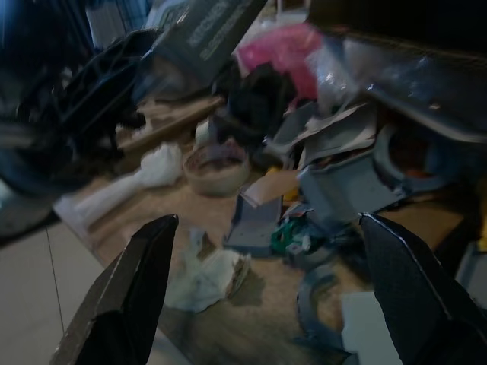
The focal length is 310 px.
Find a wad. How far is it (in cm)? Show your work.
Location: (205, 272)
Endpoints: (192, 311), (220, 248)
Span in pixels = sqrt((220 - 192)**2 + (311 - 248)**2) = 69 px
Actual span ~ 5.4 cm
Depth = focal length * actual span / span in pixels = 310 * 5.4 / 69 = 24.3 cm
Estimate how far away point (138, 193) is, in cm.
37.4
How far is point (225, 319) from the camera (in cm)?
21.1
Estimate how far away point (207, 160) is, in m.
0.41
